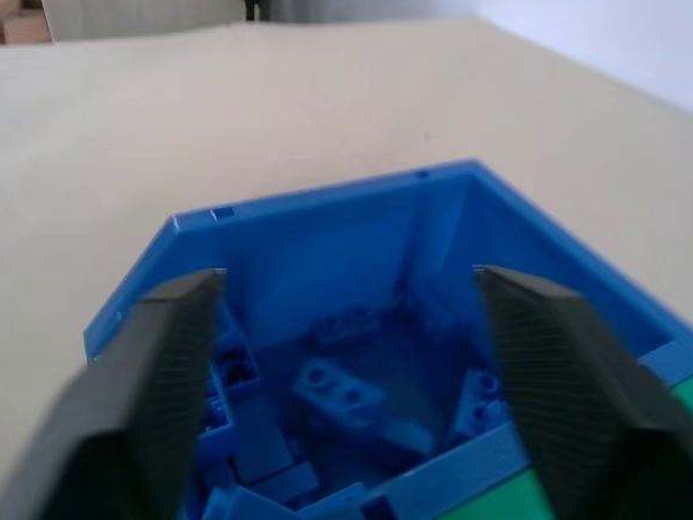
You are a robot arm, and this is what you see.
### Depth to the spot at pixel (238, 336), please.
7.8 in

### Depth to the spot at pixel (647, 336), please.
6.3 in

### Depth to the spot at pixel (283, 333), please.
8.7 in

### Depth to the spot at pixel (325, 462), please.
7.3 in

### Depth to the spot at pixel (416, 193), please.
8.2 in

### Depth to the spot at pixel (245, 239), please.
7.0 in

